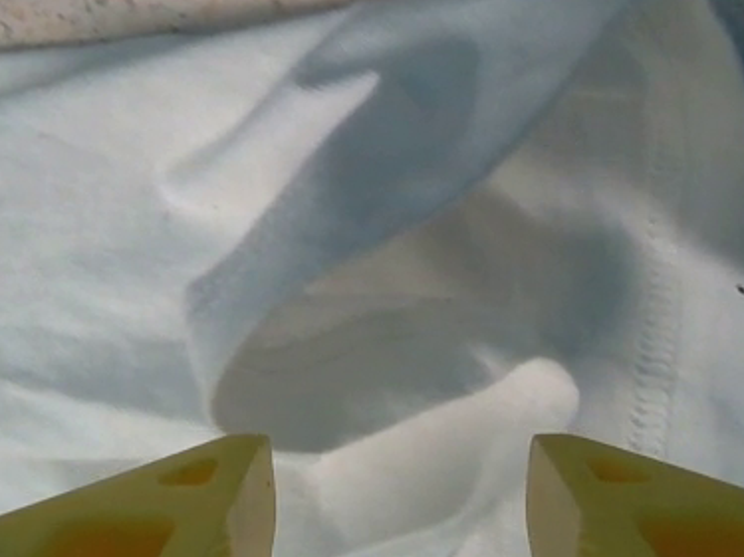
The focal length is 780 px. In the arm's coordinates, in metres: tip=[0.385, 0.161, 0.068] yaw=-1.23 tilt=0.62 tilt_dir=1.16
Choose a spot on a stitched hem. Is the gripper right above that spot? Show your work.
Stitched hem: pixel (663, 335)
Going straight down, the gripper lands at: (529, 364)
Error right in the picture ≈ 0.022 m
Error up in the picture ≈ 0.007 m
Picture right, in the arm's axes = (cos(yaw), sin(yaw)) = (cos(-1.23), sin(-1.23)) = (0.334, -0.942)
Picture up, in the arm's axes = (-sin(yaw), cos(yaw)) = (0.942, 0.334)
Move = error right · picture right + error up · picture up = 0.022 · (0.334, -0.942) + 0.007 · (0.942, 0.334) = (0.014, -0.018) m
Target = tip + move = (0.385, 0.161) + (0.014, -0.018) = (0.399, 0.143) m
Distance to move = √(0.014² + (-0.018)²) = 0.023 m
Lined up (within 0.02 m)? 0.023 ≥ 0.02, so no
